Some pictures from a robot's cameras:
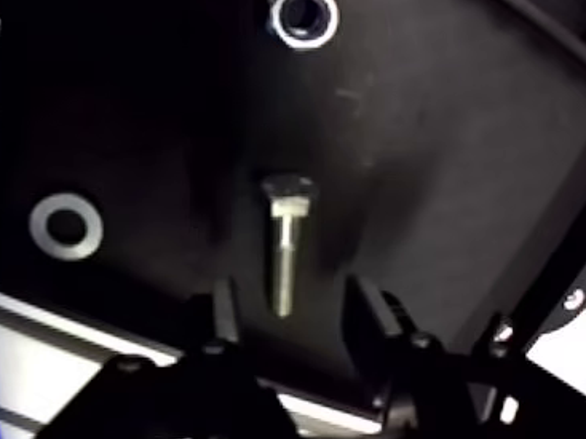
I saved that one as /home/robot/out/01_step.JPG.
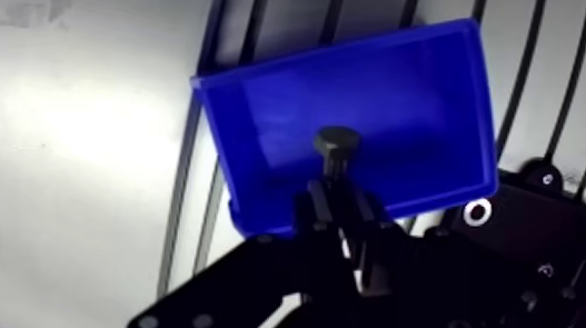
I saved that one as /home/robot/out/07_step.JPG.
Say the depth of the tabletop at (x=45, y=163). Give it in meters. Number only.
0.30
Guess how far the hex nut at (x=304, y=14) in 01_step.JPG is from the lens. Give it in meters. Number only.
0.16
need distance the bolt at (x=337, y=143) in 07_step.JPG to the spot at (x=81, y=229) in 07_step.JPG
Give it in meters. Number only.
0.26
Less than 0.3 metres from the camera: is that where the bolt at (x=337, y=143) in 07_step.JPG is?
yes
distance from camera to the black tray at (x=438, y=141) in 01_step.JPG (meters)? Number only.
0.19
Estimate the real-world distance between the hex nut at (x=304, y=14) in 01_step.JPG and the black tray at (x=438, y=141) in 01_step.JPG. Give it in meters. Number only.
0.06
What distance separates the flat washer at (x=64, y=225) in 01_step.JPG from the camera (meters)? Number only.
0.18
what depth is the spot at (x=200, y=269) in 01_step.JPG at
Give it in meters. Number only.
0.20
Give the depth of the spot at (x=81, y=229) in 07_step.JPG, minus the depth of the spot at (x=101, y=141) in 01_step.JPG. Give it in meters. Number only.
0.15
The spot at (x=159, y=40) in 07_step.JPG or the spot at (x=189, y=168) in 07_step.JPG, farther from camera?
spot at (x=189, y=168) in 07_step.JPG
